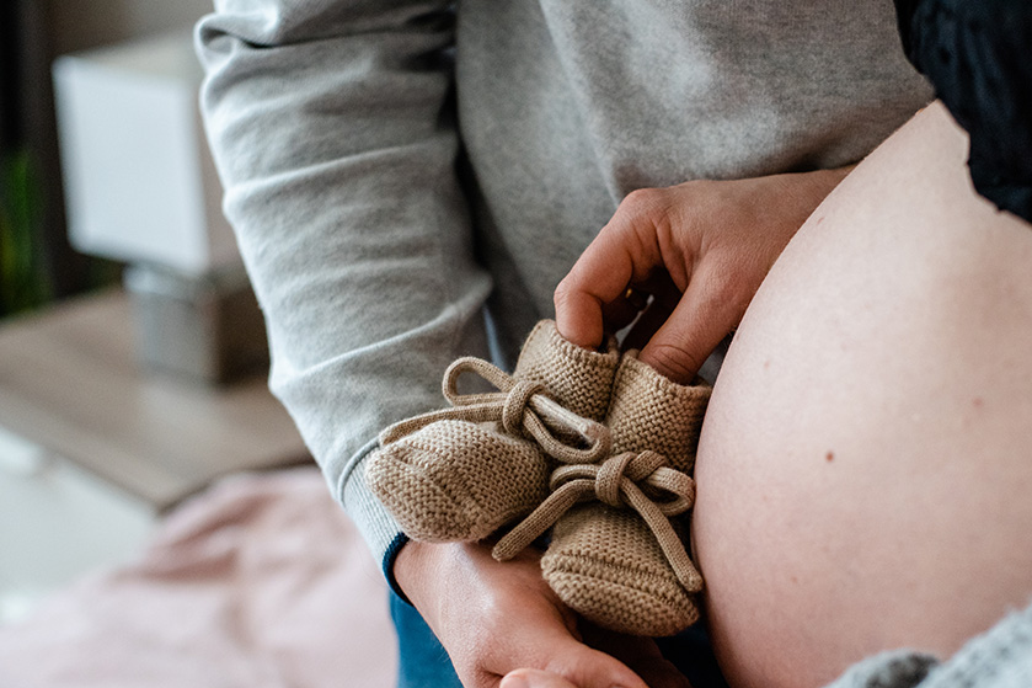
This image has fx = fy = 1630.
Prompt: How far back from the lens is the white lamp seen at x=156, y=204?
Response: It's about 59.4 inches away.

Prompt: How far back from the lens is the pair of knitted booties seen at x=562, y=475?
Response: It's about 23.5 inches away.

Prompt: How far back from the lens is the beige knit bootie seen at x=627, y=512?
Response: It's about 23.8 inches away.

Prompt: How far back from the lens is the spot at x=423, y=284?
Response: It's about 27.5 inches away.

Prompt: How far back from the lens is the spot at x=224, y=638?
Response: It's about 44.4 inches away.

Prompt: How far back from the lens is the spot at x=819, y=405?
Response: It's about 21.5 inches away.

